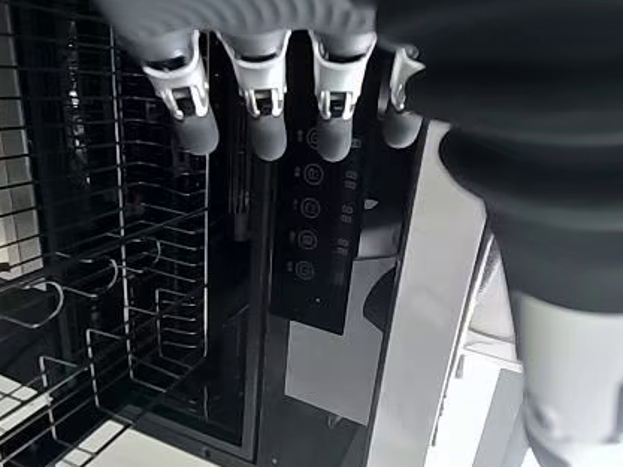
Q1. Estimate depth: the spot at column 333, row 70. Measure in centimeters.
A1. 13.2 cm

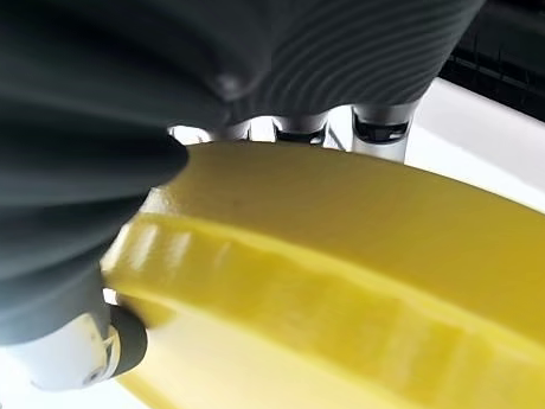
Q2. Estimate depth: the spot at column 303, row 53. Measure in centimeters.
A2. 7.8 cm

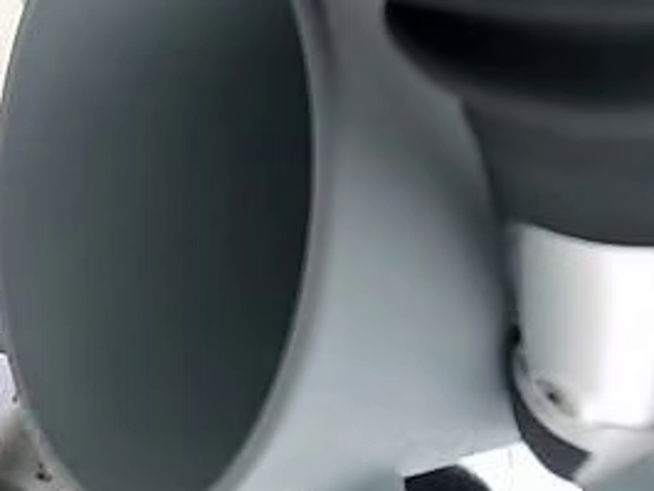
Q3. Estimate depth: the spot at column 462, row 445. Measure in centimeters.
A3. 10.0 cm

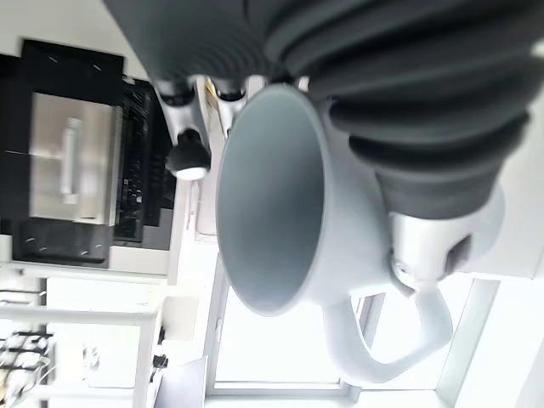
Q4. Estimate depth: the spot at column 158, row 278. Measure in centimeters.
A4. 91.7 cm

